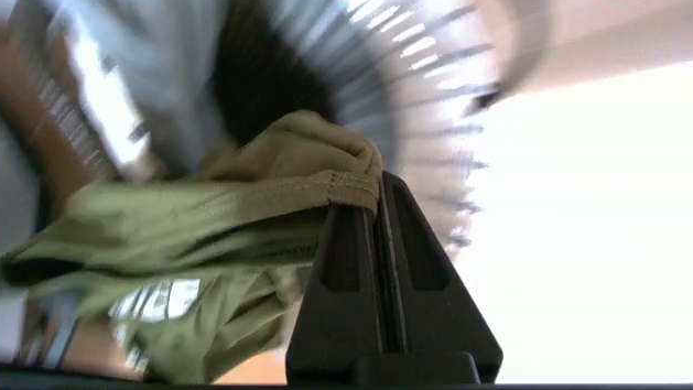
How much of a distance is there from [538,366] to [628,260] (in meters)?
0.237

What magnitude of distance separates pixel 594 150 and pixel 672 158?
0.119m

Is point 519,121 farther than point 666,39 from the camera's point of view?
Yes

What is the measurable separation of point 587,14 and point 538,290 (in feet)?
1.858

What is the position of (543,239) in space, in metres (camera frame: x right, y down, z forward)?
(0.391, 0.088, 0.707)

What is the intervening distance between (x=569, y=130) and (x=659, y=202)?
221 millimetres

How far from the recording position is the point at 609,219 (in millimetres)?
635

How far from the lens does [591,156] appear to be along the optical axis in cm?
69.5

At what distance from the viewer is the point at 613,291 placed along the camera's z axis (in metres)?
0.593

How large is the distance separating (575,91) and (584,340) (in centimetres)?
49.0

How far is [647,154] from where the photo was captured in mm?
624

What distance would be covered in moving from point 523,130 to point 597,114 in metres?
0.150

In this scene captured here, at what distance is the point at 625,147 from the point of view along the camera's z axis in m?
0.655

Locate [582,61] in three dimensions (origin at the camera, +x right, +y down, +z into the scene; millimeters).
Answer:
(485, -276, 731)

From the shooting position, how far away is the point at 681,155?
1.926 feet

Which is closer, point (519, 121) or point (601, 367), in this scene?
point (601, 367)

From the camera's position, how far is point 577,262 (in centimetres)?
64.6

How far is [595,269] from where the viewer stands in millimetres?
622

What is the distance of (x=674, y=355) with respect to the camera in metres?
0.512

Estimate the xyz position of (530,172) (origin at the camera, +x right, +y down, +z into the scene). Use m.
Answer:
(0.400, -0.049, 0.778)
